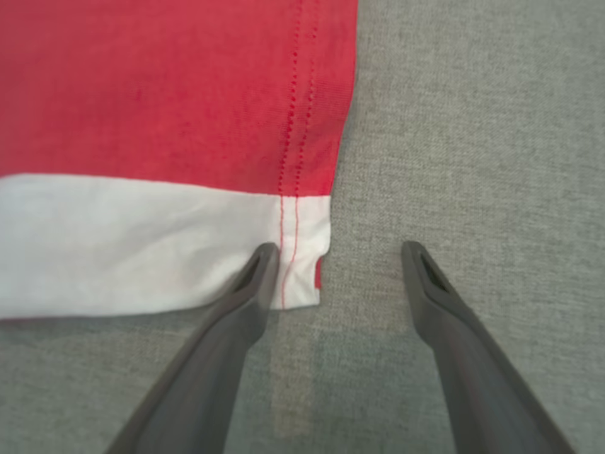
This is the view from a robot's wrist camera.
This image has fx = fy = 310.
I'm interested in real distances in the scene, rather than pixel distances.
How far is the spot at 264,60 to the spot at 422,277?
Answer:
Just about 0.095 meters.
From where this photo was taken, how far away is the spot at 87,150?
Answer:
It's roughly 0.118 meters from the lens.
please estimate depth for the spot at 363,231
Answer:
Roughly 0.104 meters from the viewpoint.
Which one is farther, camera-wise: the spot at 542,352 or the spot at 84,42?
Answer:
I'd go with the spot at 84,42.
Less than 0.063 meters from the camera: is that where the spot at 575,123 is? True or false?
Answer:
False.
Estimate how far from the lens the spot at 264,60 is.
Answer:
That's 0.116 meters.
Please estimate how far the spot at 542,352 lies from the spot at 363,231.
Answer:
0.067 meters
